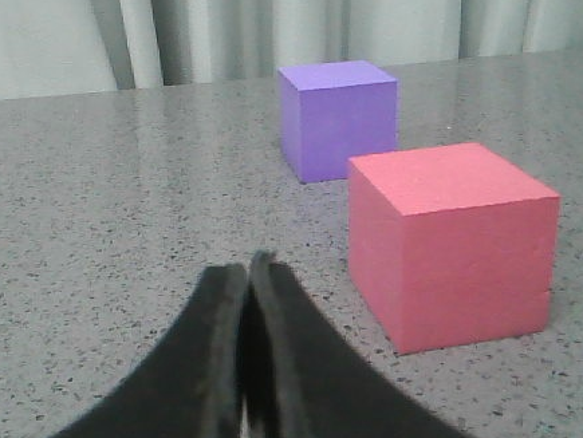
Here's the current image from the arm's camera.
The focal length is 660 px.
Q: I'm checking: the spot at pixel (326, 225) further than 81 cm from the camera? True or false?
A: False.
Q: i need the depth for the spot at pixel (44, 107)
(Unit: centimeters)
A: About 56.7 cm.
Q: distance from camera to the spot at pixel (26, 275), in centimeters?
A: About 31.4 cm.
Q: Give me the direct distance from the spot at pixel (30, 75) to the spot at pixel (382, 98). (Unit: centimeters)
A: About 36.6 cm.
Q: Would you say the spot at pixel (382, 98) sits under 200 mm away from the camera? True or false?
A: False.
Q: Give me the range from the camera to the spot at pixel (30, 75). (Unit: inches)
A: About 23.3 in.
